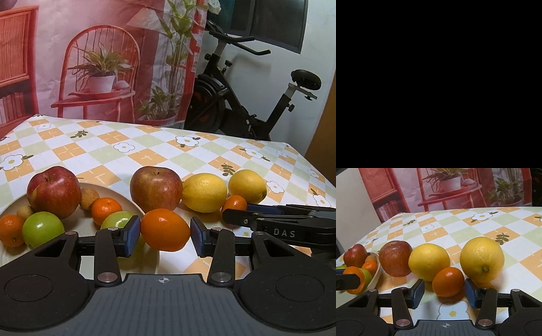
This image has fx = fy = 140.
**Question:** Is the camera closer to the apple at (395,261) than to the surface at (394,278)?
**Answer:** Yep

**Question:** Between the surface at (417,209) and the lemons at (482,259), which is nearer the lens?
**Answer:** The lemons at (482,259)

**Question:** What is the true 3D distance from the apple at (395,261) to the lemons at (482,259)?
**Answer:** 129 millimetres

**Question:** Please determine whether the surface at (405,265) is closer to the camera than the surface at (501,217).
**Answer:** Yep

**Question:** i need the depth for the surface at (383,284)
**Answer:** 232 millimetres

